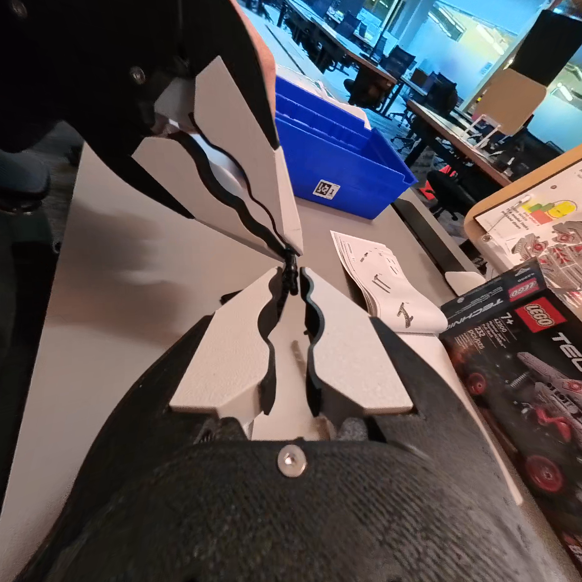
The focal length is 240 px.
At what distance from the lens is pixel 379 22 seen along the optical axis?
4.627 m

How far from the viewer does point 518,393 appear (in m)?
0.278

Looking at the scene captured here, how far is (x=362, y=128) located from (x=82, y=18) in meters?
0.561

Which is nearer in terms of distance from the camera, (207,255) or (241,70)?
(241,70)

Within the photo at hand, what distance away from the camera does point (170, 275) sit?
0.240 metres

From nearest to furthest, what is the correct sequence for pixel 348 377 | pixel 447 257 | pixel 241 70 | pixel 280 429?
pixel 348 377 < pixel 241 70 < pixel 280 429 < pixel 447 257

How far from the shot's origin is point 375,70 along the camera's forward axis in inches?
103.92

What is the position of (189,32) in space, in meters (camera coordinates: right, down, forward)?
(-0.040, -0.101, 0.096)

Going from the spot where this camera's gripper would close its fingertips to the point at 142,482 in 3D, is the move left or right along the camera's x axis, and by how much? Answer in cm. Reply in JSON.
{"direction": "left", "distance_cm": 2.8}

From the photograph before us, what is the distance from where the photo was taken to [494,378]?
0.980ft

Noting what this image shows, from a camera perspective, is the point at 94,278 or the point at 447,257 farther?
the point at 447,257

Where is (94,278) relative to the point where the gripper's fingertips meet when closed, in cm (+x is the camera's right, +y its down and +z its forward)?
(-16.8, 0.4, 5.6)

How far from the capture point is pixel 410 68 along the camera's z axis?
4.911 metres

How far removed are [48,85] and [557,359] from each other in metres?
0.437

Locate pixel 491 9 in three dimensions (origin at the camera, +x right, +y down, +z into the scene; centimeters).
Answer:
(368.8, -516.3, 448.4)

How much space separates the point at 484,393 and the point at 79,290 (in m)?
0.448

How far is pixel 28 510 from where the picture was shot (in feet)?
0.419

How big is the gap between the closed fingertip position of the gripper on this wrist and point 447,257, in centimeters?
54.0

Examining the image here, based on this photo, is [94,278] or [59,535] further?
[94,278]

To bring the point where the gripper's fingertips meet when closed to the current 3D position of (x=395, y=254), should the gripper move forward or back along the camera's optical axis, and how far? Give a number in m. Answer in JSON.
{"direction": "forward", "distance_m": 0.309}

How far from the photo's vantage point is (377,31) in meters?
4.590

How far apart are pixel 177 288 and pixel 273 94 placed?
0.580 ft

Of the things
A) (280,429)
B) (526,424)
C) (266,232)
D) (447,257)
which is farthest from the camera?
(447,257)

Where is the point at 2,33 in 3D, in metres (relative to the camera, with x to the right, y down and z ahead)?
(-0.112, -0.101, 0.095)

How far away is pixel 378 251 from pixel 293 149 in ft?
0.718

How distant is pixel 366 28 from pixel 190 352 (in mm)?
6529

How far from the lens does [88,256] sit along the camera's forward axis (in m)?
0.217
